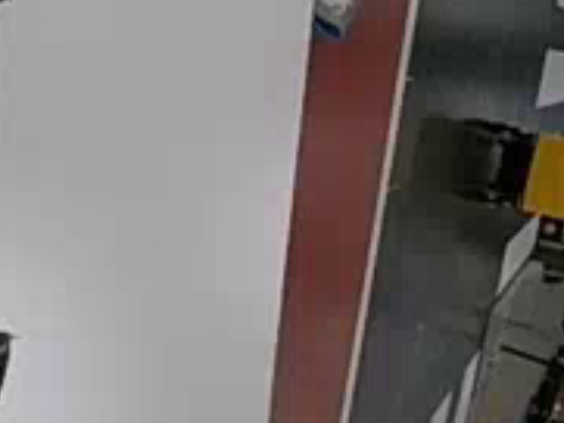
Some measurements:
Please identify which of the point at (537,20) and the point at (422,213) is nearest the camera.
Between the point at (422,213) and the point at (537,20), the nearer to the camera turns out to be the point at (422,213).

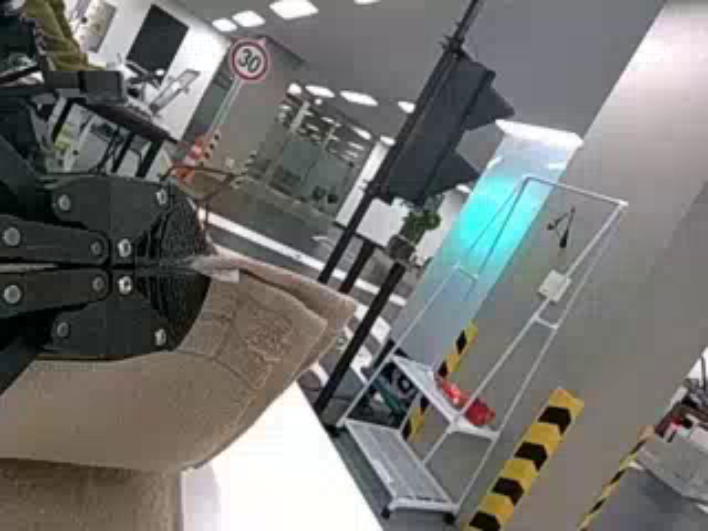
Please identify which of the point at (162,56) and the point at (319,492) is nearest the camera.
Between the point at (319,492) and the point at (162,56), the nearer to the camera turns out to be the point at (319,492).

